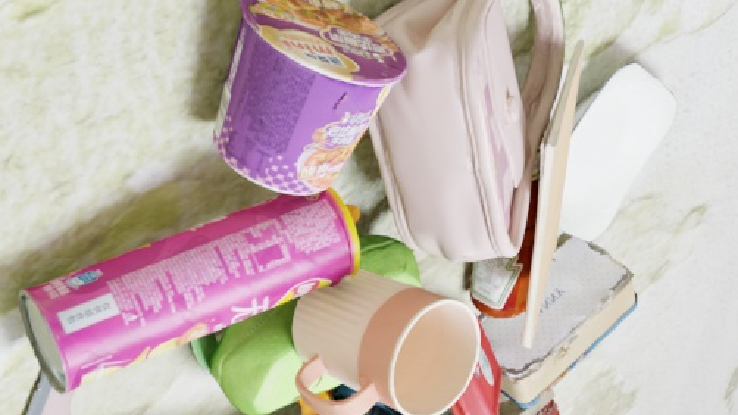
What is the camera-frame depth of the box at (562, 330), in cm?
130.8
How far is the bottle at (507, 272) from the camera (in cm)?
117.6
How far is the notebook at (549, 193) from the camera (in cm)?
111.0
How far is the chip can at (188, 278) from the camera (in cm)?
86.4
